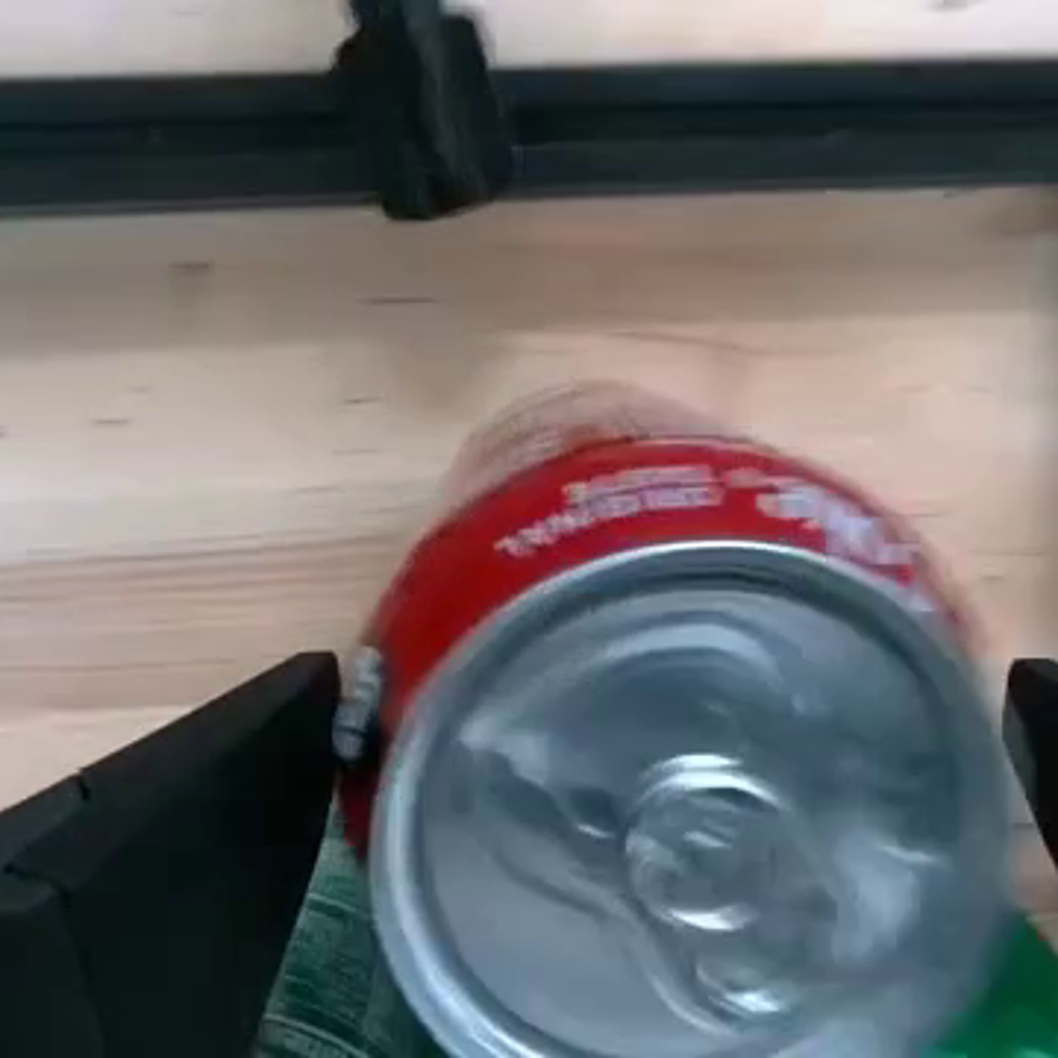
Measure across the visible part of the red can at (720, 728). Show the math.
Real span: about 6.5 cm
Endpoints: (339, 728), (994, 728)
Span in pixels = 994 - 339 = 655 px
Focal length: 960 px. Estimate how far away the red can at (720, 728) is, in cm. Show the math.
Distance from the camera = focal length * real span / span in pixels = 960 * 6.5 / 655 = 9.5 cm
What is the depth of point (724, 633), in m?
0.088
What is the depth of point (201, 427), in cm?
18.4
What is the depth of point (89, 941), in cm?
6.1
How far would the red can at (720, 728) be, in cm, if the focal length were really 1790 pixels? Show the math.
Distance from the camera = focal length * real span / span in pixels = 1790 * 6.5 / 655 = 17.8 cm
